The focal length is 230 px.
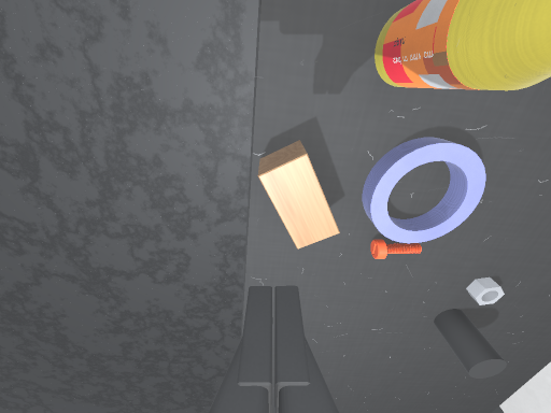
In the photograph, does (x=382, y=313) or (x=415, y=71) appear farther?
(x=382, y=313)

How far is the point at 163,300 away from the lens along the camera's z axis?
143.9cm

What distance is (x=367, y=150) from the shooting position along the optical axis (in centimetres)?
22.6

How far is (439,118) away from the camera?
214mm

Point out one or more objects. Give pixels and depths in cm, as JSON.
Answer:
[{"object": "bottle", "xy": [466, 44], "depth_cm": 10.3}, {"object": "cylinder", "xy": [469, 344], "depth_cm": 29.9}, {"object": "block", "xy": [297, 195], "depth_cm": 19.3}, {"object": "bolt", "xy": [383, 248], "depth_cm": 25.9}, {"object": "nut", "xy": [482, 287], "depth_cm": 30.1}]

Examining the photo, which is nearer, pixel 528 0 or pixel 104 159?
pixel 528 0

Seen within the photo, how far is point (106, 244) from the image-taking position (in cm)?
122.9

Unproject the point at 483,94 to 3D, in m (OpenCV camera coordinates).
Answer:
(0.185, -0.100, 0.205)

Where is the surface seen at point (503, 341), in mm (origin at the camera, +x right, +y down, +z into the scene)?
(377, 224, 383)

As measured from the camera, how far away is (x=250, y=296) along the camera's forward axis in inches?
3.12

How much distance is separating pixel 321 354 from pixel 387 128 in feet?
1.199

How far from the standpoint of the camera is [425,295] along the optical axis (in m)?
0.326

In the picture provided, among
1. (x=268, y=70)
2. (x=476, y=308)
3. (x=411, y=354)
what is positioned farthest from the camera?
(x=411, y=354)

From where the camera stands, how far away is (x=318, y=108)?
0.679ft

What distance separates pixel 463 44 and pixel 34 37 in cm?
127.0

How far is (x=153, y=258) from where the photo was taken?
4.203 ft

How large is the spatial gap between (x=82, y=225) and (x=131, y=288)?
468 millimetres

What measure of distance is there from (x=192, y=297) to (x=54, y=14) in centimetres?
139.4
